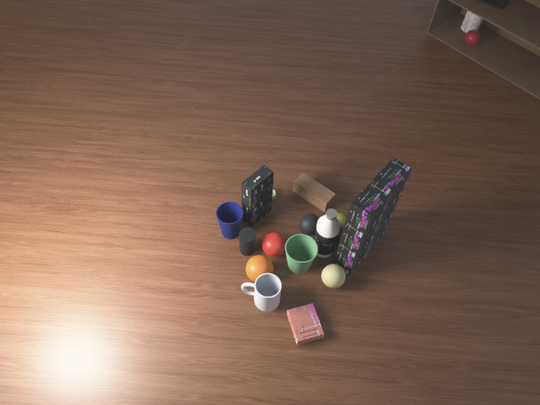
- Estimate the camera's range to the spot at (239, 316). No need to be exact.
- 1.3 m
- The box at (370, 214) nearer to the lens than the mug at (265, 288)?
- yep
- Camera-to-spot at (306, 8) range? No need to be exact.
- 2.1 m
- Is the block at (313, 192) or is the spot at (302, 337) the farther one from the camera?
- the block at (313, 192)
- need distance the block at (313, 192) to the box at (370, 214)
No need to be exact.
- 0.4 m
- Quick one: depth of the spot at (318, 224)? No need to be exact.
- 1.3 m
- Give an estimate of the distance between the spot at (239, 316) and the mug at (265, 288). No need to be exact.
- 0.1 m
